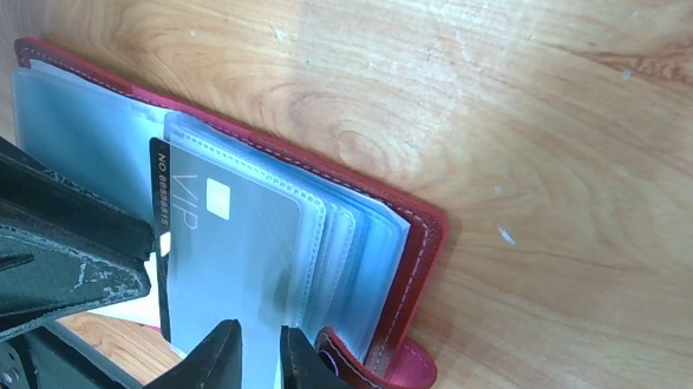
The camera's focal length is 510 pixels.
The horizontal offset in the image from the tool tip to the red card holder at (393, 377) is 0.037 m right.
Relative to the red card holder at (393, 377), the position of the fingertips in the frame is higher.
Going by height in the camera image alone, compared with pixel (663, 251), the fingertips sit lower.
